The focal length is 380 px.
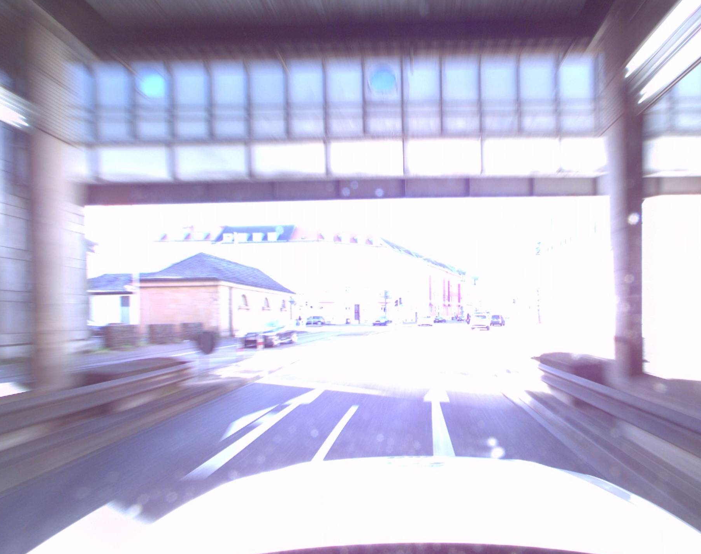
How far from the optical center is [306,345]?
18801 millimetres

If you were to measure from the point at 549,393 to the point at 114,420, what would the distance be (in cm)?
658

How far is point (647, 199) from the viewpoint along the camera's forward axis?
439cm

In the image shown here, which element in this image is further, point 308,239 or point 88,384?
point 308,239

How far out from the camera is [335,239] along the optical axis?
74.2 m

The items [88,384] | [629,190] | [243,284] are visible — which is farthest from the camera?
[243,284]

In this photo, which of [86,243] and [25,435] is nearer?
[25,435]

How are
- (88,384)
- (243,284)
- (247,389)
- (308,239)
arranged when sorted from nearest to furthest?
(88,384), (247,389), (243,284), (308,239)

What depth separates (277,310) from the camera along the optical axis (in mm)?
35080

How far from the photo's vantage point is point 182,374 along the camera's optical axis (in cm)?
760

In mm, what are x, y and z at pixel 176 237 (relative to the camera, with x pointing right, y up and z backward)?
(-31135, 6718, -76373)

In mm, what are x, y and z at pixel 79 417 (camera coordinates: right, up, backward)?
(-3616, -1914, -5617)

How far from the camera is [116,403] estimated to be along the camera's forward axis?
6111 millimetres

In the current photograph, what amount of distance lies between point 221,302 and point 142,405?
19.2 metres

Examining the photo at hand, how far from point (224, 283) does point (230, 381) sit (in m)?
17.2

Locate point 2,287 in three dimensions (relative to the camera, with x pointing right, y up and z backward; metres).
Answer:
(-10.25, -0.43, -13.18)

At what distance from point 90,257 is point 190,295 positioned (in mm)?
8895

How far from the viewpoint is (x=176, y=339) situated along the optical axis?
21030 millimetres

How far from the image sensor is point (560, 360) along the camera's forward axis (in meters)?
5.46

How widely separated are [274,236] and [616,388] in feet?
234

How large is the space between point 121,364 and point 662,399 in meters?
7.63

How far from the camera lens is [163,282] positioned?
82.9ft

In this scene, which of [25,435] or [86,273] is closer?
[25,435]
